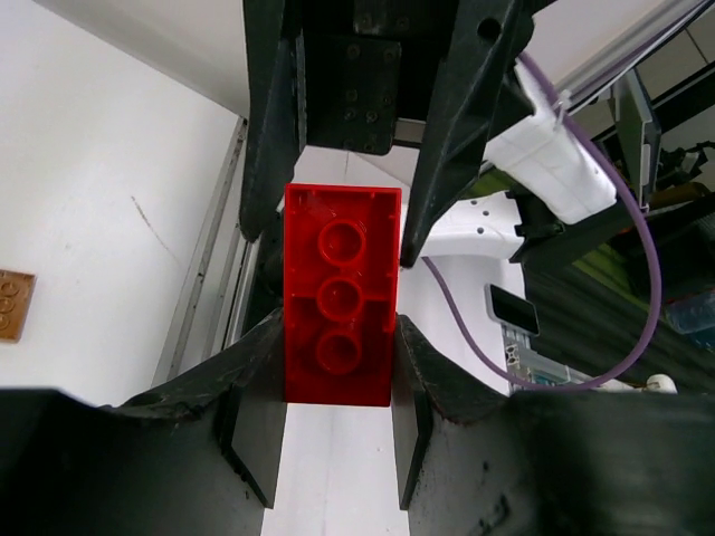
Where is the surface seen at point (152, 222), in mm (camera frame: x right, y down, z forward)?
(-238, -57, 506)

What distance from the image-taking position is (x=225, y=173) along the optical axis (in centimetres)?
60.2

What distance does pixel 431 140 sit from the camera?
140 millimetres

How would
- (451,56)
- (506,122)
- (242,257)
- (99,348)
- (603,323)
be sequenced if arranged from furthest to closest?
(603,323) → (242,257) → (99,348) → (506,122) → (451,56)

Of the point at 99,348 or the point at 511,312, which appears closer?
the point at 99,348

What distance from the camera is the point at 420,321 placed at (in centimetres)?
71.2

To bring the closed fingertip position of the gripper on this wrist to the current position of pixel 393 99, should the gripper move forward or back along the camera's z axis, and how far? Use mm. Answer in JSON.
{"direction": "forward", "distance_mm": 38}

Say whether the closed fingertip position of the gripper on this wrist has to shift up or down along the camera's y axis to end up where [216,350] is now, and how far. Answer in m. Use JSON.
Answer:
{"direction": "down", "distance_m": 0.071}

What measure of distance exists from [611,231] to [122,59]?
629 millimetres

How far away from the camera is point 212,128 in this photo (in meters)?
0.619

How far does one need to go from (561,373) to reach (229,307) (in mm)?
739

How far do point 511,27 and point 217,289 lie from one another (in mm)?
454

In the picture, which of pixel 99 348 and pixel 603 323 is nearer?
pixel 99 348

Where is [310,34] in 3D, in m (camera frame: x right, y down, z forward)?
(-0.019, -0.095, 0.175)

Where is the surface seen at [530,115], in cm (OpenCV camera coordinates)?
(12.2, -11.1, 30.9)

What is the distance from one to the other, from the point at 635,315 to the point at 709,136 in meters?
1.365

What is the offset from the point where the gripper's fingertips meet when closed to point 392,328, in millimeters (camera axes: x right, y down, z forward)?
(16, -1, -28)

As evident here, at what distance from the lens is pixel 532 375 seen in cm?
86.7

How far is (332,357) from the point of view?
120 mm

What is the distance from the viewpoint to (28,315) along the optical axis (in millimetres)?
395

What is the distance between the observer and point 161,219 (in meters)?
0.515

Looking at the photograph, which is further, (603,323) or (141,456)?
(603,323)

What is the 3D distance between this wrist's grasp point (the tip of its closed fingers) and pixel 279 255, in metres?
0.407

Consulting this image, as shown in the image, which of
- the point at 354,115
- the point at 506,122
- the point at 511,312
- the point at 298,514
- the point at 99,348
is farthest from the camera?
the point at 511,312

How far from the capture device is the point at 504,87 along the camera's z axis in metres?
0.282

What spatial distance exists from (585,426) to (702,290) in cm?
436.3

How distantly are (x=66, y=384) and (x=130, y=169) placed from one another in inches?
10.09
